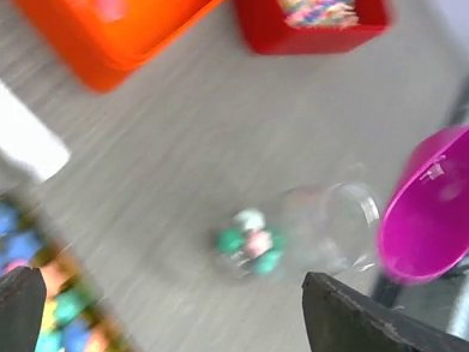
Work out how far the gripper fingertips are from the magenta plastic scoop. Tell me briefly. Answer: Close to 20.5 cm.
